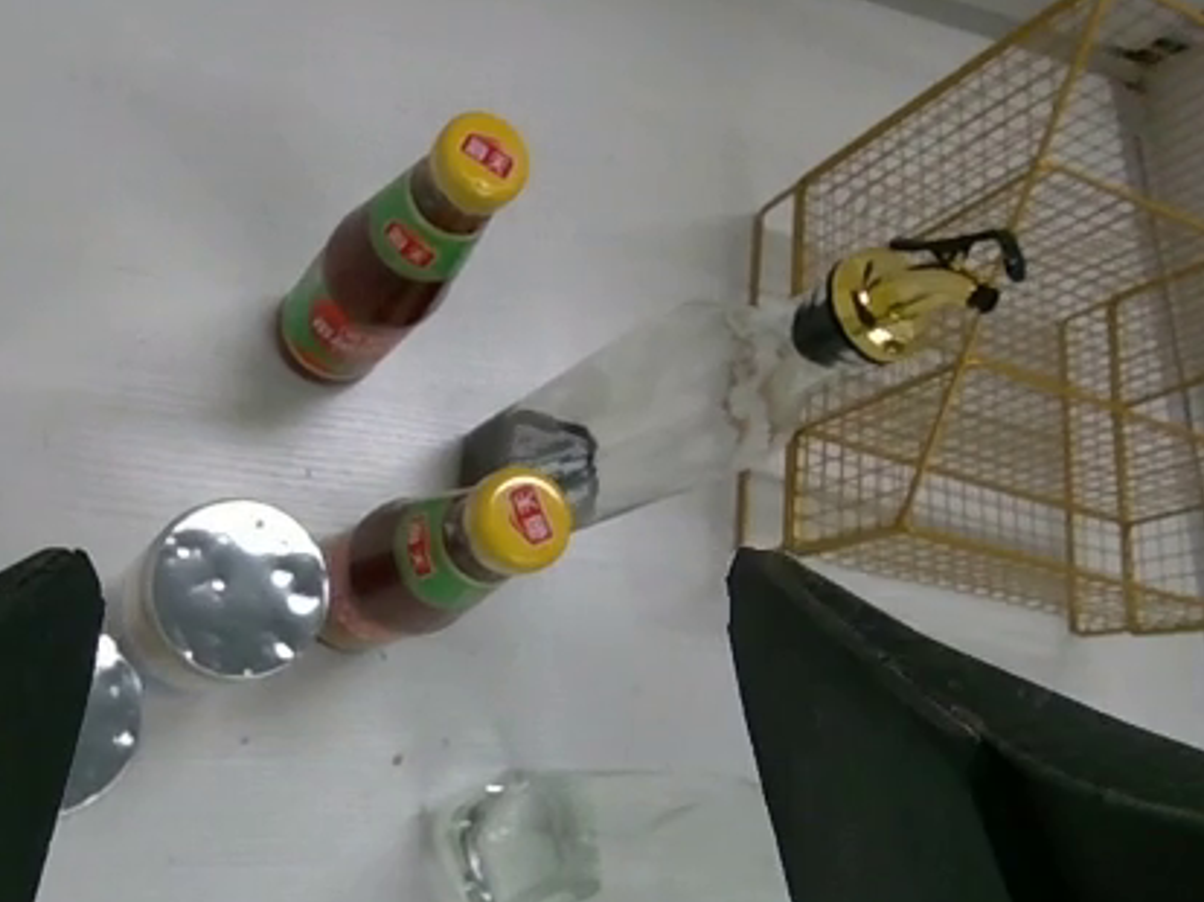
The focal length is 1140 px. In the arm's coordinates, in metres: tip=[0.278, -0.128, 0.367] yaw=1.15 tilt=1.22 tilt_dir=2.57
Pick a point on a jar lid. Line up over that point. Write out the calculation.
Jar lid: pixel (237, 595)
Going straight down, the gripper lands at: (102, 727)
Gap right in the image ≈ 0.022 m
Gap up in the image ≈ 0.032 m
Image right, in the arm's axes = (cos(yaw), sin(yaw)) = (cos(1.15), sin(1.15)) = (0.408, 0.913)
Image up, in the arm's axes = (-sin(yaw), cos(yaw)) = (-0.913, 0.408)
Move = gap right × image right + gap up × image up = 0.022 × (0.408, 0.913) + 0.032 × (-0.913, 0.408) = (-0.020, 0.033) m
Goal = tip + move = (0.278, -0.128) + (-0.020, 0.033) = (0.258, -0.095) m
Length of the move = √((-0.020)² + 0.033²) = 0.039 m
Already lined up (within 0.02 m)? 0.039 ≥ 0.02, so no
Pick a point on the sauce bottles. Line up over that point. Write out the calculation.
Sauce bottles: pixel (391, 269)
Going straight down, the gripper lands at: (102, 727)
Gap right in the image ≈ 0.079 m
Gap up in the image ≈ 0.162 m
Image right, in the arm's axes = (cos(yaw), sin(yaw)) = (cos(1.15), sin(1.15)) = (0.408, 0.913)
Image up, in the arm's axes = (-sin(yaw), cos(yaw)) = (-0.913, 0.408)
Move = gap right × image right + gap up × image up = 0.079 × (0.408, 0.913) + 0.162 × (-0.913, 0.408) = (-0.116, 0.138) m
Goal = tip + move = (0.278, -0.128) + (-0.116, 0.138) = (0.162, 0.010) m
Length of the move = √((-0.116)² + 0.138²) = 0.180 m
Already lined up (within 0.02 m)? 0.180 ≥ 0.02, so no
